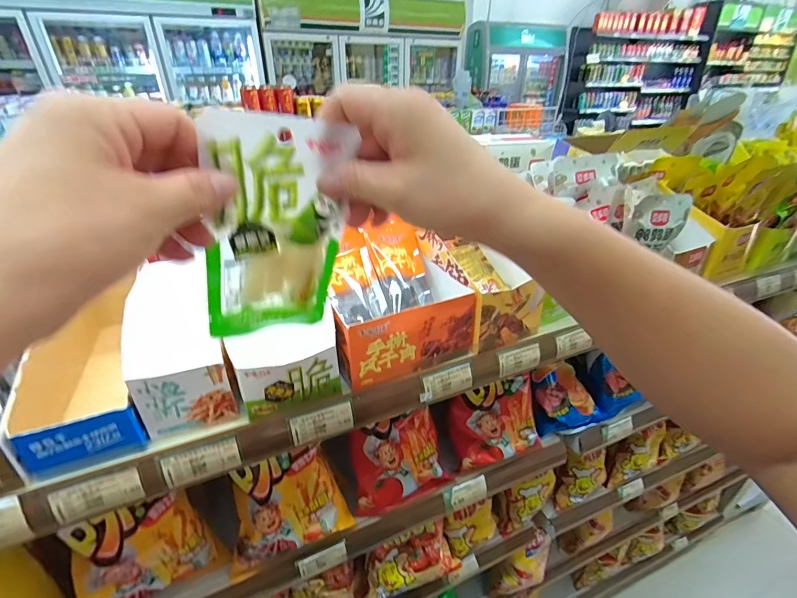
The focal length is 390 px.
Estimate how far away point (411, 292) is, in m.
0.387
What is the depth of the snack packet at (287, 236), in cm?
24.8
